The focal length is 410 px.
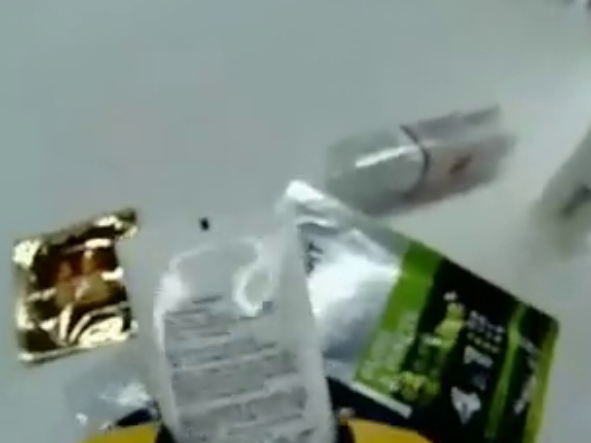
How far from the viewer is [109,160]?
0.204 meters

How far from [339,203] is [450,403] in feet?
0.353

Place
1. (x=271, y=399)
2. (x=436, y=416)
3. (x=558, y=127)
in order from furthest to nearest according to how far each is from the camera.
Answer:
1. (x=558, y=127)
2. (x=436, y=416)
3. (x=271, y=399)

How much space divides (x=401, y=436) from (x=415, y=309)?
0.294 feet

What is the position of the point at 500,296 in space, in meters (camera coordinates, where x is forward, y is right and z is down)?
(0.186, 0.104, 0.035)

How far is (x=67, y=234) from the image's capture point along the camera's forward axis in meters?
0.175

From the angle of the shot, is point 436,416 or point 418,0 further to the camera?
point 418,0

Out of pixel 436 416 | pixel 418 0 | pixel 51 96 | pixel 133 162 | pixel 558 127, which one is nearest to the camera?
pixel 436 416

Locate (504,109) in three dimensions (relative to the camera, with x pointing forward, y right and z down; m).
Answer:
(0.286, 0.165, -0.088)

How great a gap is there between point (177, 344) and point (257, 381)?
22mm

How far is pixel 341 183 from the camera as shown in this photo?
198mm

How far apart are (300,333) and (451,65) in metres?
0.290

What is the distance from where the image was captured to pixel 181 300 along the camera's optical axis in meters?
0.099

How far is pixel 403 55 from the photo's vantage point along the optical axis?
30.3 centimetres

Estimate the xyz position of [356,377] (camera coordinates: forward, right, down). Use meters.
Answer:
(0.155, 0.026, 0.061)

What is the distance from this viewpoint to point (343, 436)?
9.4cm

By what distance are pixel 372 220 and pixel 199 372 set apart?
12.7cm

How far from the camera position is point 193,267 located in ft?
0.330

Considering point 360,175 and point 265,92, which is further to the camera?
point 265,92

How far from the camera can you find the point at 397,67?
291 millimetres

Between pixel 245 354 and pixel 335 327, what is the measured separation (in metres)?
0.074

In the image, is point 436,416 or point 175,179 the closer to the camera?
point 436,416

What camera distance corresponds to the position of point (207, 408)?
0.097 m
